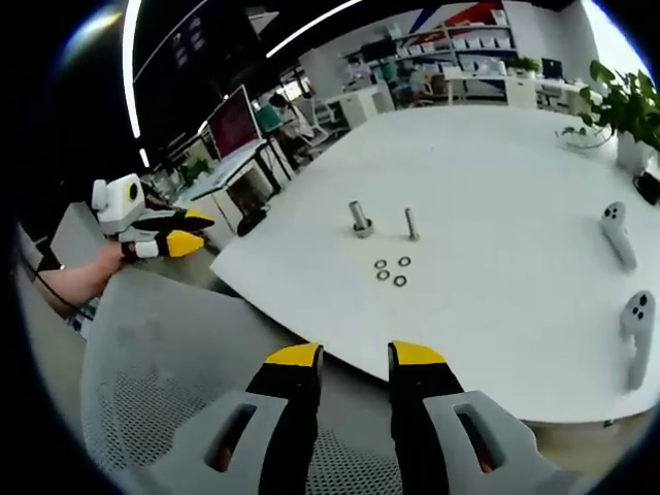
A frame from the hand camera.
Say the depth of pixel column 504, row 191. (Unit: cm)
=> That's 33.2 cm.
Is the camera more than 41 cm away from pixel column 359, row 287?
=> Nope
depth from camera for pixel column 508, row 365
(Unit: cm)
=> 16.0 cm or so.
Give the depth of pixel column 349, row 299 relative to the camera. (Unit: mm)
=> It's 312 mm away.
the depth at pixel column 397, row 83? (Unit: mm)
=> Around 3262 mm.
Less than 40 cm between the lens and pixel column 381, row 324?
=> Yep
